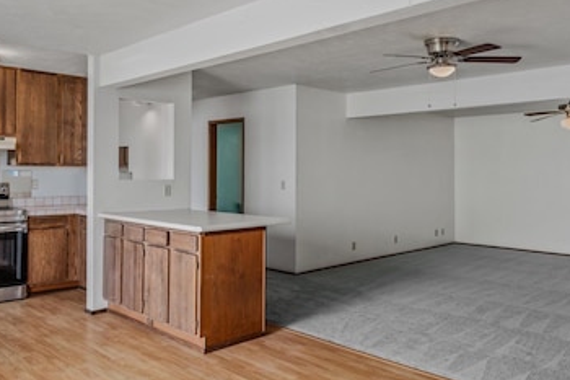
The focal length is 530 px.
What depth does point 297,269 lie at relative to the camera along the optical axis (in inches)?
264

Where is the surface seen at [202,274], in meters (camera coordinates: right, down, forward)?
(-0.59, 0.61, 3.80)

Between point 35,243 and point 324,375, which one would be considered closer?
point 324,375

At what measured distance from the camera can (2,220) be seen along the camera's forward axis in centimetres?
525

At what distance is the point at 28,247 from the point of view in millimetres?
5475

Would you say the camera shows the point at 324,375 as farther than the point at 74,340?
No

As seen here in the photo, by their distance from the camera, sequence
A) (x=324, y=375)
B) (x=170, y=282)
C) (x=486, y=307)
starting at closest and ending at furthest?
(x=324, y=375) → (x=170, y=282) → (x=486, y=307)

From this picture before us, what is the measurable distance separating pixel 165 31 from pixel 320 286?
3201mm

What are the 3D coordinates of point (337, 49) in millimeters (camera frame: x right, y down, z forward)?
(482, -1254, 4966)

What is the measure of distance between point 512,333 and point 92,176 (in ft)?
12.8

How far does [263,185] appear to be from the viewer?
715 cm

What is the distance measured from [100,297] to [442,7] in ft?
12.6

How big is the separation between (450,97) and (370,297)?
2.78 metres

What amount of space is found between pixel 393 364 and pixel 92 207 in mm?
3039

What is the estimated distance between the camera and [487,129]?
9300 millimetres

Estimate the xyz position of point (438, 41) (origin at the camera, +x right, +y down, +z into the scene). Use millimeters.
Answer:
(1282, -1220, 4557)

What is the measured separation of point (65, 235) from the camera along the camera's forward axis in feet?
18.9

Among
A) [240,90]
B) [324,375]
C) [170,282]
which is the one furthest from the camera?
[240,90]

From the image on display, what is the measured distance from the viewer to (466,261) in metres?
7.68

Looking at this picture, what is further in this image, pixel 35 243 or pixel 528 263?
pixel 528 263

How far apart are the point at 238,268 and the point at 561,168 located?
21.2 ft

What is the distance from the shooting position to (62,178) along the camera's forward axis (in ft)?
20.6

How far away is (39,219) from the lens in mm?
5541
